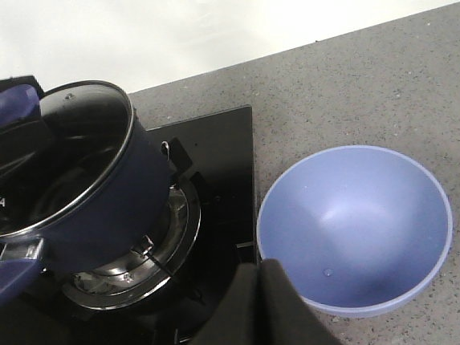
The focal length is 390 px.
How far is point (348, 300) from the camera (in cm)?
33.6
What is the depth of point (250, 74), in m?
0.58
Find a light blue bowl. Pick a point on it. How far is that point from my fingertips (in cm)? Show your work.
Where the fingertips would meet: at (262, 290), depth ≈ 11.7 cm
Light blue bowl: at (356, 222), depth ≈ 37.0 cm
Ahead = object depth - fingertip depth = 37.0 - 11.7 = 25.3 cm
Right of the fingertips ≈ 8.9 cm
Down from the fingertips ≈ 0.4 cm
Distance = √(ahead² + right² + down²) = √(25.3² + 8.9² + 0.4²) = 26.8 cm
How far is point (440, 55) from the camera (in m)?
0.49
